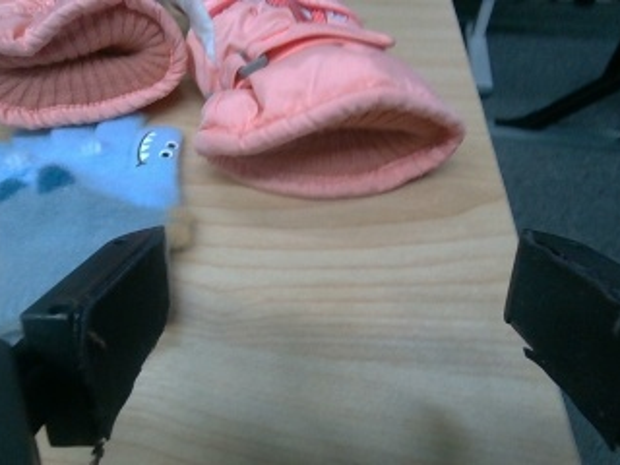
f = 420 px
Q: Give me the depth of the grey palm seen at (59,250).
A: About 13.3 cm
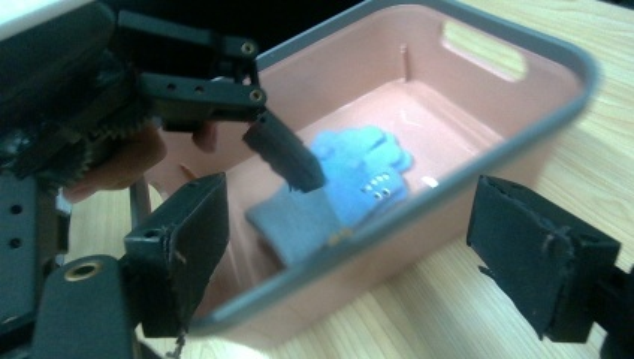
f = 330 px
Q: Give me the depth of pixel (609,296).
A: About 6.0 cm
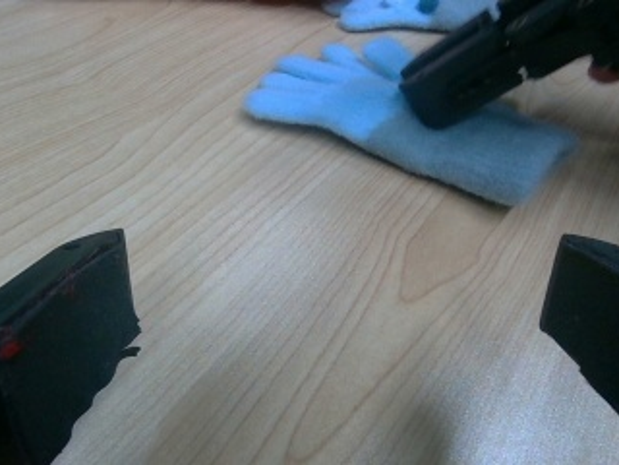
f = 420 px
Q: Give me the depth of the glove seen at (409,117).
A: About 17.2 cm
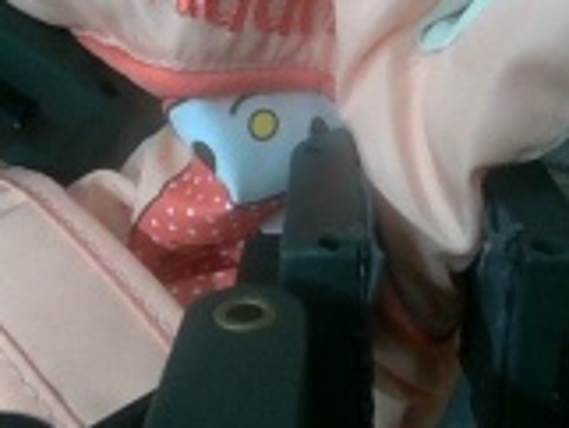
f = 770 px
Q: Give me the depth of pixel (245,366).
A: About 6.5 cm
